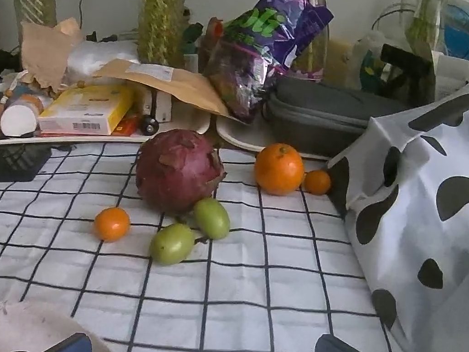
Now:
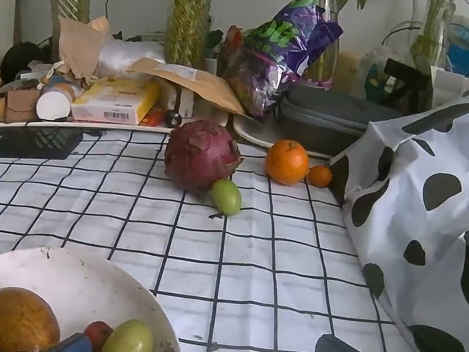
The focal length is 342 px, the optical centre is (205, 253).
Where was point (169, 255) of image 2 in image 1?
[146, 295]
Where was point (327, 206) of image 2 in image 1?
[327, 218]
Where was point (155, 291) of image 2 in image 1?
[131, 344]
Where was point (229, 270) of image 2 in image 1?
[217, 311]
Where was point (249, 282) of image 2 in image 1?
[241, 326]
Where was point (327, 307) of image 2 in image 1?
hidden
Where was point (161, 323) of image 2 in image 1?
out of view
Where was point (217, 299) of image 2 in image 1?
[203, 350]
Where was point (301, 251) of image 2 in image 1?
[300, 278]
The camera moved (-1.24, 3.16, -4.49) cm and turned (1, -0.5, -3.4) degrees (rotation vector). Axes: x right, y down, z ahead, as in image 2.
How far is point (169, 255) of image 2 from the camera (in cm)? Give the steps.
In image 1: (146, 295)
Lens distortion: small
With the camera's turn undone = (146, 295) rotated by (-1, 0.5, 3.4) degrees = (146, 298)
Shift in y = 298 - 255 = 43 px
Pixels from centre = 298 - 253 = 45 px
Depth = (focal length * move down - pixels from centre * move ahead) / shift = (342 * 3.16 - 45 * (-4.49)) / 43 = (1080.72 - (-202.05)) / 43 = 1282.77 / 43 = 29.8 cm
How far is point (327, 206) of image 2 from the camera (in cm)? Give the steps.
In image 1: (327, 218)
Lens distortion: too large to triangulate
Depth ≈ 36.7 cm
